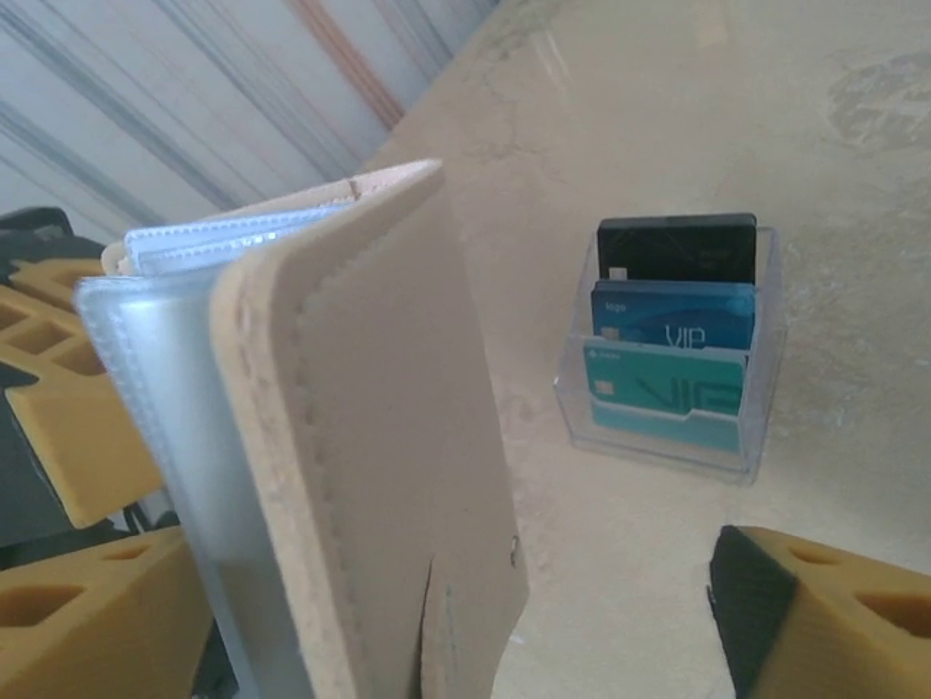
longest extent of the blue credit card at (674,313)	0.087 m.
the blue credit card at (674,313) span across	0.035 m.
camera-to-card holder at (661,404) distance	0.312 m.
